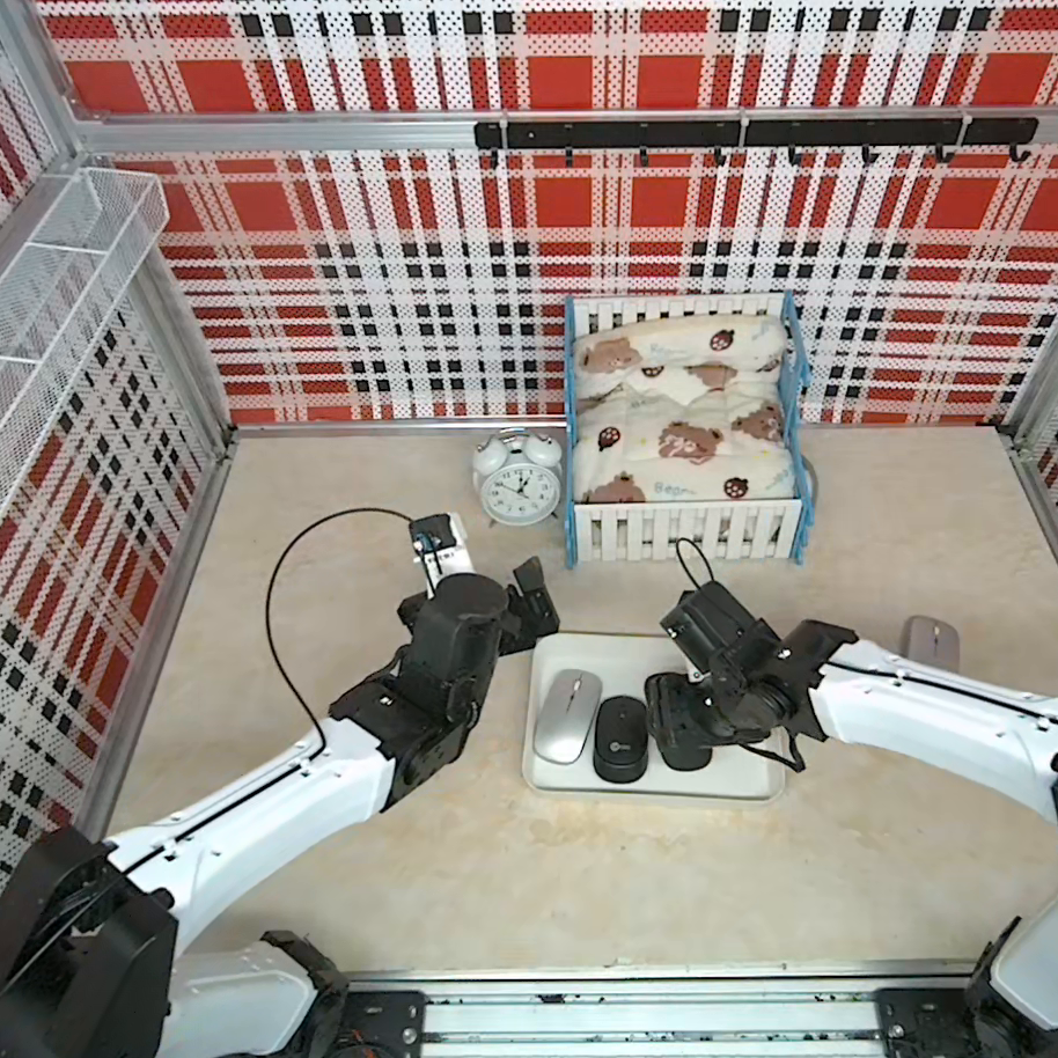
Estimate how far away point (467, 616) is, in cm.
62.1
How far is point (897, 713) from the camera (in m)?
0.56
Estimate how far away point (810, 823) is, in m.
0.88
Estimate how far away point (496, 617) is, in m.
0.63
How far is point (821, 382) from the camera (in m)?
1.24
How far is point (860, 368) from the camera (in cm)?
121.7
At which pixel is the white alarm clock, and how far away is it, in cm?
(520, 476), 106.3 cm
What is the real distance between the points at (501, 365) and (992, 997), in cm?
93.0
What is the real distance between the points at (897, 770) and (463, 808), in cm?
46.4
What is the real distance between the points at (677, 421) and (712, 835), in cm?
51.2
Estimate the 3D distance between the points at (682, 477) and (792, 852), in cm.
44.9
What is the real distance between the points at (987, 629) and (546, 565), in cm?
54.1
